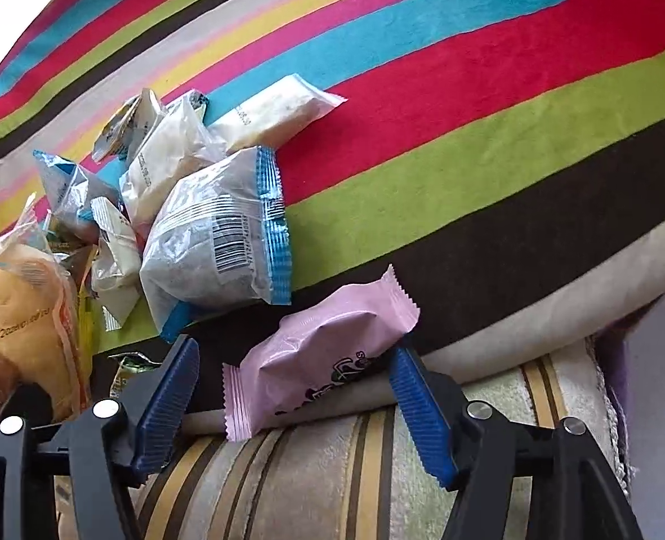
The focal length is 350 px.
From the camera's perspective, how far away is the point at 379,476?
0.10 meters

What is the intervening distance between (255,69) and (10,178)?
1.360ft

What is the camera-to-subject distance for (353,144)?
16.7 cm

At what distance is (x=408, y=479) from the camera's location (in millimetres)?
96

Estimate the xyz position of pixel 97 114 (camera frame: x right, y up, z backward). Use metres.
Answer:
(-0.266, 0.179, -0.301)

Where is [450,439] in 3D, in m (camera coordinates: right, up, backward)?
(0.028, -0.039, -0.071)

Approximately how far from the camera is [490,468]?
58mm

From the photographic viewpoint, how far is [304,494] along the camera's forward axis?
0.10 m

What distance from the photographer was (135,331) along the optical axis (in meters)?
0.18

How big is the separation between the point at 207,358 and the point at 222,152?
0.333 feet

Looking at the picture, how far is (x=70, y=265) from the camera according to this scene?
0.602 ft

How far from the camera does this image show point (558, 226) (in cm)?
12.0

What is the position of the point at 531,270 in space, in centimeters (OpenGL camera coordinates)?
(7.8, -0.1, -12.0)

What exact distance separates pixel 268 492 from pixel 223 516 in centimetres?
2.1

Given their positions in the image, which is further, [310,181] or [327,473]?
[310,181]

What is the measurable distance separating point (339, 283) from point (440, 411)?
0.255 feet

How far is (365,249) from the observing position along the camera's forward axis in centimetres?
14.7

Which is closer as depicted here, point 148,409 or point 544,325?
point 148,409

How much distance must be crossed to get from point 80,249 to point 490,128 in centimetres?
25.5

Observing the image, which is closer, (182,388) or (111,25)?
(182,388)

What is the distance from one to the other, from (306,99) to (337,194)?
5.8 centimetres

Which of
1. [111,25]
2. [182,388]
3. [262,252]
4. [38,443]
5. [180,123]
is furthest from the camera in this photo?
[111,25]

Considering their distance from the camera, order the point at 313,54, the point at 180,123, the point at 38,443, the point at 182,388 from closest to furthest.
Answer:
the point at 38,443
the point at 182,388
the point at 180,123
the point at 313,54
